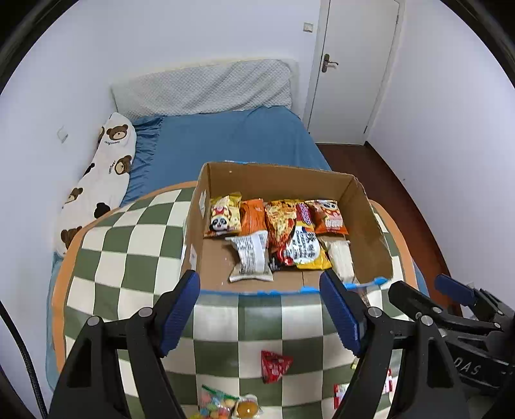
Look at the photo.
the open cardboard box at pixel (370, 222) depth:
36 centimetres.
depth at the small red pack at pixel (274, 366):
27 centimetres.
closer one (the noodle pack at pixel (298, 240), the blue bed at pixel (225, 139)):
The noodle pack.
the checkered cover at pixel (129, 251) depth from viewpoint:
35 centimetres.
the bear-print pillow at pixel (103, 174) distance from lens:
88 centimetres.
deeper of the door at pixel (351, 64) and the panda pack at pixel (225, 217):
The door.
